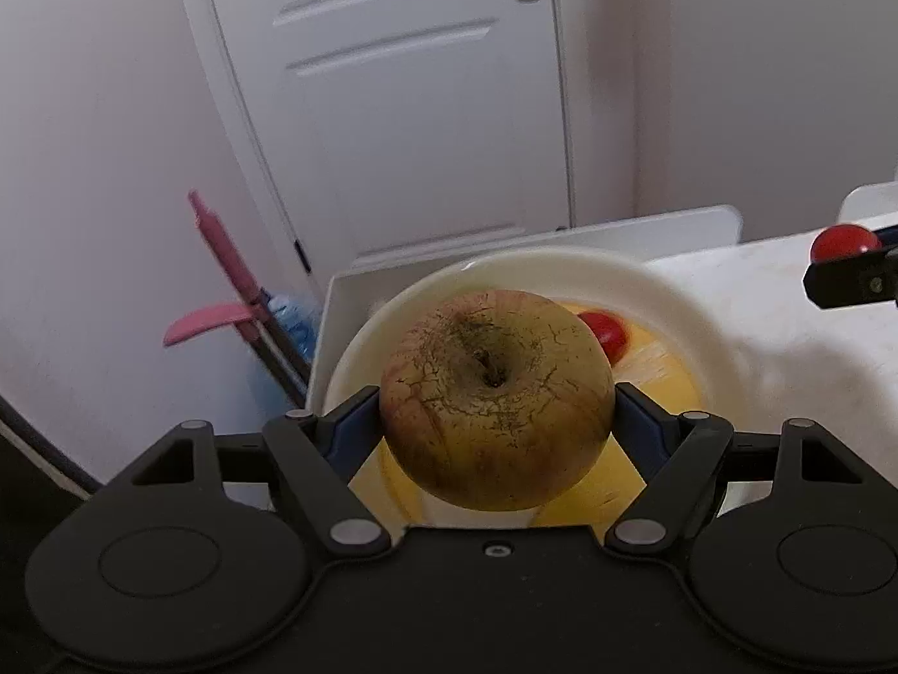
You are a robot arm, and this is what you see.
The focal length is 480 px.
Q: Length of the straight line joining the white bowl at (661, 288) and the big brownish apple at (497, 402)?
a: 6.3cm
b: 16.6cm
c: 10.2cm
A: b
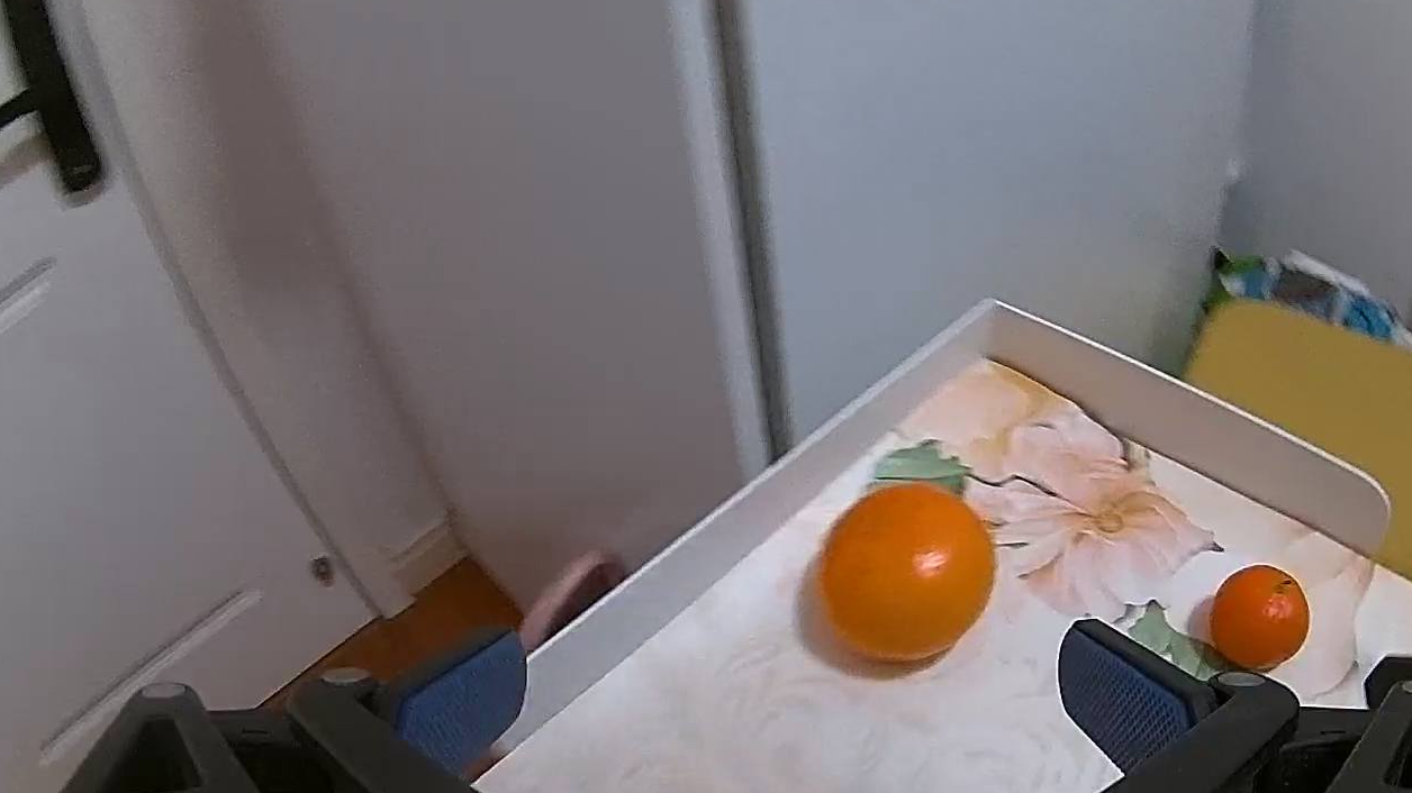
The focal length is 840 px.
Q: Length of the straight line joining the yellow stool at (1356, 427) and the large orange at (906, 570)?
a: 39.6cm
b: 80.8cm
c: 19.4cm
d: 165.1cm
A: b
